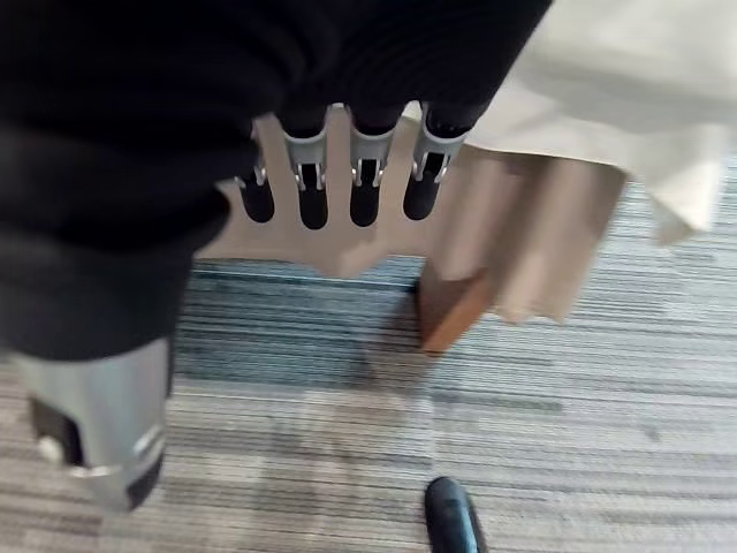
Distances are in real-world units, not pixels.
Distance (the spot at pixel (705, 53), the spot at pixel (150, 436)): 238 millimeters
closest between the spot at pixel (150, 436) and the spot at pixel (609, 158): the spot at pixel (150, 436)
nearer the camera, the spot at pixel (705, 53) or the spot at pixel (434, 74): the spot at pixel (434, 74)
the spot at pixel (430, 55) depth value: 66 millimeters
